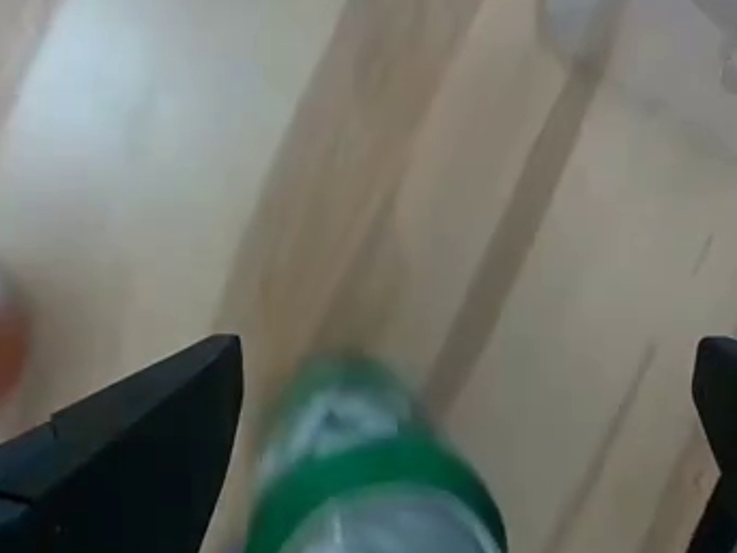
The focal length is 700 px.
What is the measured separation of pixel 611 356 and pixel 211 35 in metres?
0.204

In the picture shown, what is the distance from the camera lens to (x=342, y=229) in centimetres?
26.7

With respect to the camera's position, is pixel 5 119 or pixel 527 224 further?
pixel 527 224

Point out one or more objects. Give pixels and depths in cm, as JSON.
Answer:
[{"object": "upright green can", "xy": [370, 513], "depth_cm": 15.5}]

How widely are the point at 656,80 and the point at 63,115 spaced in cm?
22.9

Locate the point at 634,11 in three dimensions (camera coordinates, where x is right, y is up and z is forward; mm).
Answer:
(108, 107, 271)

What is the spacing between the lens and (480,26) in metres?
0.263

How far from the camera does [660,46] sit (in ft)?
0.901

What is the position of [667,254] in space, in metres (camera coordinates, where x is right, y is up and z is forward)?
(0.127, 0.009, 0.288)

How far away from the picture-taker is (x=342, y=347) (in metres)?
0.274

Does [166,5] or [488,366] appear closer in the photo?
[166,5]

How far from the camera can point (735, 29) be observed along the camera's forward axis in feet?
0.912

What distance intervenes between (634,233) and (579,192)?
0.101 ft

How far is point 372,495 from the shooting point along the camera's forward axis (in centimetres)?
15.5

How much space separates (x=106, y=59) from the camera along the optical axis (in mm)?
247

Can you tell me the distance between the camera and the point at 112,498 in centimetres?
7.1

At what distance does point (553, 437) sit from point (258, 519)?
165 millimetres
